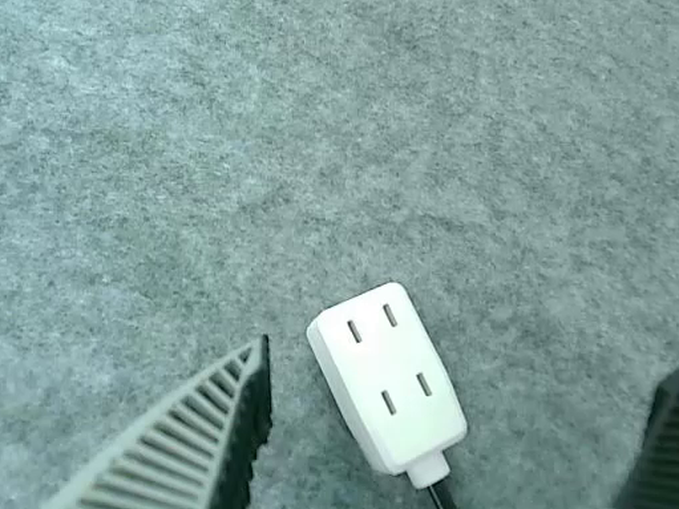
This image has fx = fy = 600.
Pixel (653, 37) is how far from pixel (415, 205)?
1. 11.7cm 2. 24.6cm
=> 1.
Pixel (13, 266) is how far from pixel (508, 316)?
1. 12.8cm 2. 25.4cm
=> 1.
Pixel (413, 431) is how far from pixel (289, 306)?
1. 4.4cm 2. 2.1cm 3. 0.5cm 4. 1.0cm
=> 1.
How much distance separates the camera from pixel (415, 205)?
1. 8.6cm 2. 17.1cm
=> 2.
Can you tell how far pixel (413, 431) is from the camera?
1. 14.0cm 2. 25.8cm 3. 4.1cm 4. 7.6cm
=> 1.
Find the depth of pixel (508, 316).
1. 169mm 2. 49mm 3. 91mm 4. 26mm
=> 1.
